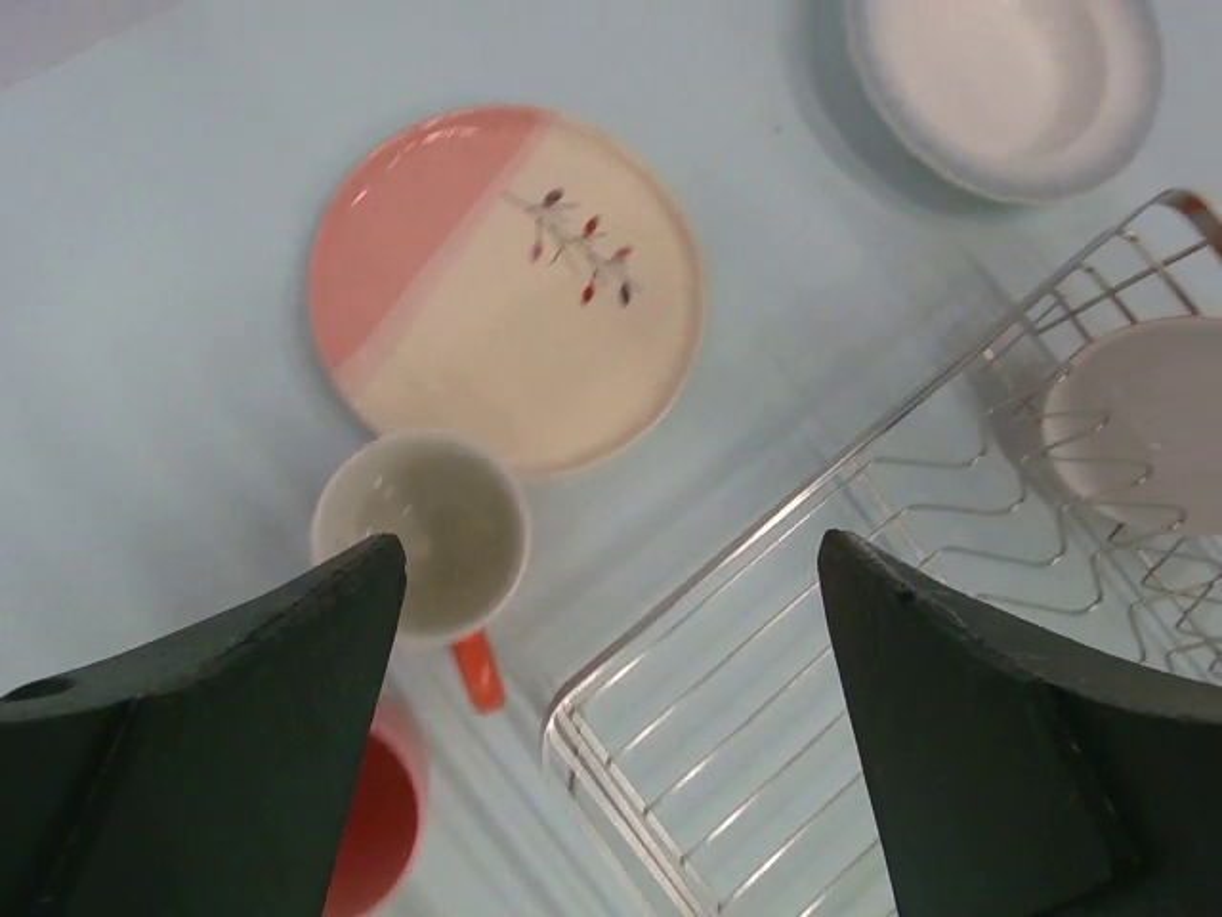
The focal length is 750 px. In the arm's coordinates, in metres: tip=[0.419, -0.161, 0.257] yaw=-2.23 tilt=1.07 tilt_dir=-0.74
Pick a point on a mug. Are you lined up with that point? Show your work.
Mug: at (430, 488)
Where the gripper would land if lowered straight down: (549, 585)
Gap right in the picture: about -0.058 m
Gap up in the picture: about 0.046 m
Picture right, in the arm's axes = (cos(yaw), sin(yaw)) = (cos(-2.23), sin(-2.23)) = (-0.612, -0.790)
Picture up, in the arm's axes = (-sin(yaw), cos(yaw)) = (0.790, -0.612)
Move = gap right * picture right + gap up * picture up = -0.058 * (-0.612, -0.790) + 0.046 * (0.790, -0.612) = (0.072, 0.018) m
Goal = tip + move = (0.419, -0.161) + (0.072, 0.018) = (0.491, -0.143) m
Length of the move = sqrt(0.072^2 + 0.018^2) = 0.074 m
Lined up (within 0.02 m)? 0.074 >= 0.02, so no
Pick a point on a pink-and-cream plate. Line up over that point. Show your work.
Pink-and-cream plate: at (506, 272)
Where the gripper would land if lowered straight down: (549, 585)
Gap right in the picture: about -0.024 m
Gap up in the picture: about 0.167 m
Picture right, in the arm's axes = (cos(yaw), sin(yaw)) = (cos(-2.23), sin(-2.23)) = (-0.612, -0.790)
Picture up, in the arm's axes = (-sin(yaw), cos(yaw)) = (0.790, -0.612)
Move = gap right * picture right + gap up * picture up = -0.024 * (-0.612, -0.790) + 0.167 * (0.790, -0.612) = (0.147, -0.083) m
Goal = tip + move = (0.419, -0.161) + (0.147, -0.083) = (0.566, -0.244) m
Length of the move = sqrt(0.147^2 + (-0.083)^2) = 0.169 m
Lined up already (within 0.02 m)? 0.169 >= 0.02, so no
